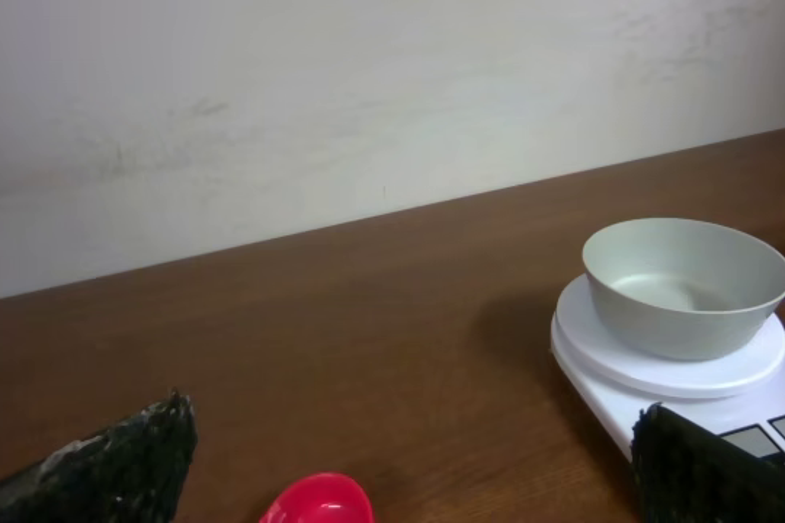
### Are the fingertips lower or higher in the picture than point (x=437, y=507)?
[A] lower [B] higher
[B]

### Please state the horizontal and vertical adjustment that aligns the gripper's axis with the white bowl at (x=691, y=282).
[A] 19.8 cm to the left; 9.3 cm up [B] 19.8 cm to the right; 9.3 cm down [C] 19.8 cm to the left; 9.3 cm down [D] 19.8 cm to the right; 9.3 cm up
[B]

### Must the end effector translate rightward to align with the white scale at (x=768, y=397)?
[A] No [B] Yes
[B]

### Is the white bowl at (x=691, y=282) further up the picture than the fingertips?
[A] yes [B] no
[A]

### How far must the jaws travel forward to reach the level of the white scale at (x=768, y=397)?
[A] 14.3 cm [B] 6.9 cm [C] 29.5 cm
[A]

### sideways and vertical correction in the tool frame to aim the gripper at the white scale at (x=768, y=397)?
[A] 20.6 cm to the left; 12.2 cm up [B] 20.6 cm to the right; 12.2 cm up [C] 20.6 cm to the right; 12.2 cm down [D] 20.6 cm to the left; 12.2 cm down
[C]

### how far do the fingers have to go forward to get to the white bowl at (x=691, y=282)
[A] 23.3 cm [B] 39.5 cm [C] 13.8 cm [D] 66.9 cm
[A]

